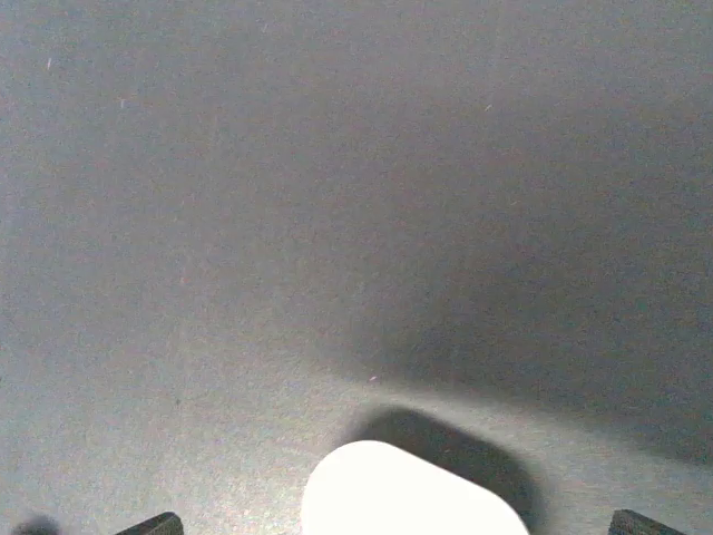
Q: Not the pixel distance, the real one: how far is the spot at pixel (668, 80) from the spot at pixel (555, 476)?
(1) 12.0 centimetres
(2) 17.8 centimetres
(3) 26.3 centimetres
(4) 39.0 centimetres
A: (1)
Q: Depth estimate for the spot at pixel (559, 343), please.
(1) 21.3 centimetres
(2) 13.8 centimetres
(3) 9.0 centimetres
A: (2)
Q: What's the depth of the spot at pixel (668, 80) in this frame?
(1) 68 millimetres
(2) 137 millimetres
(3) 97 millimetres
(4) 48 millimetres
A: (2)
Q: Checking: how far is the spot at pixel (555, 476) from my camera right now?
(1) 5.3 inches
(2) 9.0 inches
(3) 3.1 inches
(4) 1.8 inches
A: (1)
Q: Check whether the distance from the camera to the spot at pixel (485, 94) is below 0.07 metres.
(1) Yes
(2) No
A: (2)
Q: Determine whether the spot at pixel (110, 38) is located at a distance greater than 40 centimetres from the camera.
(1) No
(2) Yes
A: (1)
